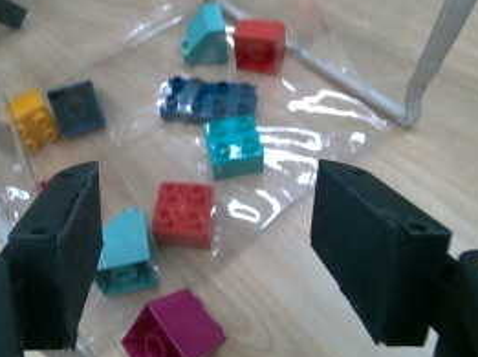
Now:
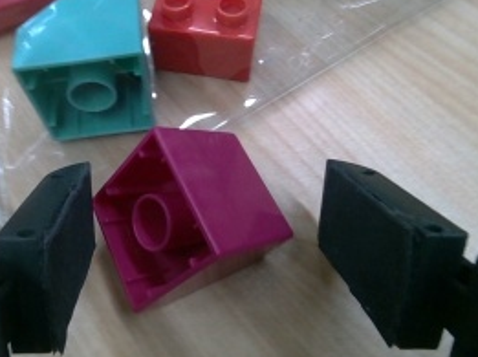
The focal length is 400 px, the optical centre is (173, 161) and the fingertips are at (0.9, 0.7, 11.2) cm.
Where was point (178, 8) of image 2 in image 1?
[166, 220]
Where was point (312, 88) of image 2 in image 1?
[247, 250]
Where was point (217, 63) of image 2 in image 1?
[191, 243]
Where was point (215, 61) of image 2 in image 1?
[190, 243]
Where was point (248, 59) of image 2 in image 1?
[208, 241]
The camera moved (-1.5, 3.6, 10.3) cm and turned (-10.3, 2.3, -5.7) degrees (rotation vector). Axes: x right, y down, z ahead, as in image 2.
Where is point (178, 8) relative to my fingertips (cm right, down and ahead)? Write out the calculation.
In image 1: (166, 220)
Lens distortion: small
Without the rotation = (166, 220) rotated by (10.3, -2.3, 5.7) degrees = (148, 146)
Parallax in y = 146 − 8 = 138 px
Pixels from centre = 146 − 161 = -15 px
Depth = (focal length × move down − pixels from centre × move ahead) ÷ parallax = (400 × 3.6 − (-15) × 10.3) ÷ 138 = (1440 − (-154.5)) ÷ 138 = 1594.5 ÷ 138 = 11.6 cm
Right of the camera = (x − centre x) × depth ÷ focal length = (178 − 173) × 11.6 ÷ 400 = 0.1 cm
Down from the camera = (y − centre y) × depth ÷ focal length = (8 − 161) × 11.6 ÷ 400 = -4.4 cm
Offset = (right, down, depth) − fingertips = (0.1, -4.4, 11.6) − (0.9, 0.7, 11.2) = (-0.8, -5.1, 0.4) cm
Between the fingers? no
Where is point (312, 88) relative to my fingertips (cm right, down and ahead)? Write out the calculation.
In image 1: (247, 250)
Lens distortion: small
Without the rotation = (247, 250) rotated by (10.3, -2.3, 5.7) degrees = (224, 182)
Parallax in y = 182 − 88 = 94 px
Pixels from centre = 182 − 161 = 21 px
Depth = (focal length × move down − pixels from centre × move ahead) ÷ parallax = (400 × 3.6 − 21 × 10.3) ÷ 94 = (1440 − 216.3) ÷ 94 = 1223.7 ÷ 94 = 13.0 cm
Right of the camera = (x − centre x) × depth ÷ focal length = (312 − 173) × 13.0 ÷ 400 = 4.5 cm
Down from the camera = (y − centre y) × depth ÷ focal length = (88 − 161) × 13.0 ÷ 400 = -2.4 cm
Offset = (right, down, depth) − fingertips = (4.5, -2.4, 13.0) − (0.9, 0.7, 11.2) = (3.6, -3.1, 1.8) cm
Between the fingers? no
